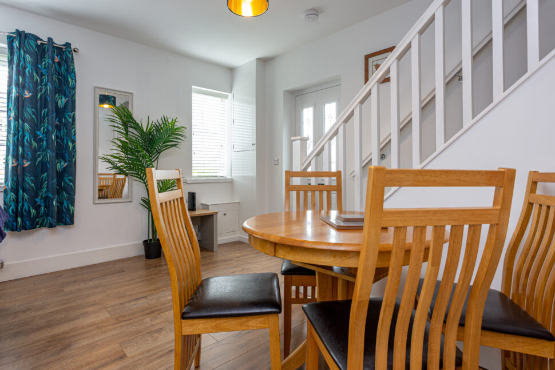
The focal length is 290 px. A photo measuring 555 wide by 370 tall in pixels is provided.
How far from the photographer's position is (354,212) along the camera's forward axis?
1848 millimetres

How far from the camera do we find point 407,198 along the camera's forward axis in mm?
1816

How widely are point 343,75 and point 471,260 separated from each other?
121 inches

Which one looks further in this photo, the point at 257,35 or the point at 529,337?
the point at 257,35

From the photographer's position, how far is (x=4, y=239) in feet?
9.52

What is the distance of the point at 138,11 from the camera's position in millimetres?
3014

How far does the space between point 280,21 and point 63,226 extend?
3.30m

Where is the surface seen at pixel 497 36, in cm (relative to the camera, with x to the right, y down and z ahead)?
(115, -78, 152)

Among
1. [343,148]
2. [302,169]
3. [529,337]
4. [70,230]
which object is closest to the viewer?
[529,337]

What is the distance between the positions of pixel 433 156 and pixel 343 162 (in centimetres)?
69

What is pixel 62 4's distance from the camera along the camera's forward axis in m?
2.87

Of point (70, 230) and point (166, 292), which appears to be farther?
point (70, 230)

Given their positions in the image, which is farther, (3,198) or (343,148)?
(3,198)

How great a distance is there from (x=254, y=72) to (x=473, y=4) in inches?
106

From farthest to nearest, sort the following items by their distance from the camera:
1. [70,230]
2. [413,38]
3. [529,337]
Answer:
[70,230] → [413,38] → [529,337]

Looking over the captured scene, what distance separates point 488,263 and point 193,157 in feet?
13.3

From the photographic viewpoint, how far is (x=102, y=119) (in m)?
3.45

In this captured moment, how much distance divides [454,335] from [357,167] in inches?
55.7

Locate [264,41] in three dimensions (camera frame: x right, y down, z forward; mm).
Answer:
(-171, -1830, 3727)

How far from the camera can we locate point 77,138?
10.8ft

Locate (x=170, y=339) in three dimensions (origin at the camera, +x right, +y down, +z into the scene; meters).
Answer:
(-0.66, 0.96, 1.81)

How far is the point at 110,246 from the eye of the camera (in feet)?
11.6

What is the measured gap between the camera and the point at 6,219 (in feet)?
8.37
